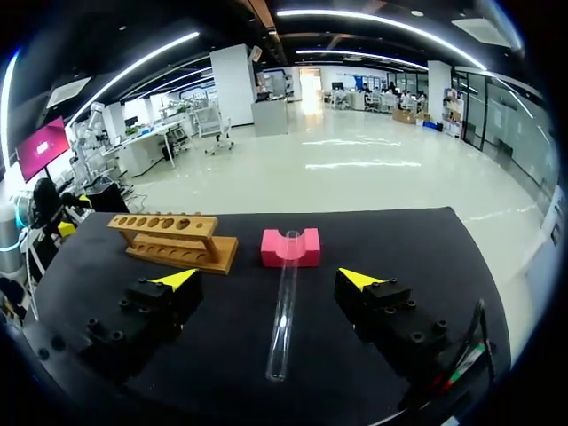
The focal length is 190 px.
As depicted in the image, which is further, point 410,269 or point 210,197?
point 210,197

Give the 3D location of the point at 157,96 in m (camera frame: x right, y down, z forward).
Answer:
(-3.992, -3.813, 4.763)

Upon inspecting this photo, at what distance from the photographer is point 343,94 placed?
203.26 inches

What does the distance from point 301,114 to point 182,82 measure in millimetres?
4289

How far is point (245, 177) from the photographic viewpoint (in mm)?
2336

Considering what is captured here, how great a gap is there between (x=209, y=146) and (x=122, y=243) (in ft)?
12.230

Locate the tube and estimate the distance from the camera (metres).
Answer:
[284, 314], 0.201 metres

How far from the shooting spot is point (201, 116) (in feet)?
9.640

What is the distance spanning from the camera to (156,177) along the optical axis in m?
2.809

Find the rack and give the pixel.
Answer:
[173, 242]

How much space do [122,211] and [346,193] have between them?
2436mm

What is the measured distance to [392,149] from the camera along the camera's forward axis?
2.710 m

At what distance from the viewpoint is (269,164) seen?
2586 mm

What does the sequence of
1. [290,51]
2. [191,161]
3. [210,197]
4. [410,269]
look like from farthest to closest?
1. [290,51]
2. [191,161]
3. [210,197]
4. [410,269]

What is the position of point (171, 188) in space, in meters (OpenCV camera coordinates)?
(-1.422, -0.247, 2.368)

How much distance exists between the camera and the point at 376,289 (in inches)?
2.68

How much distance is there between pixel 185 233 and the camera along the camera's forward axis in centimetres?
21.6

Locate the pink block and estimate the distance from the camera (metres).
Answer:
[290, 248], 0.262 metres

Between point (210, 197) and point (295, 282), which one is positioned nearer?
point (295, 282)

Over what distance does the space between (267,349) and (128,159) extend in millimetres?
4137
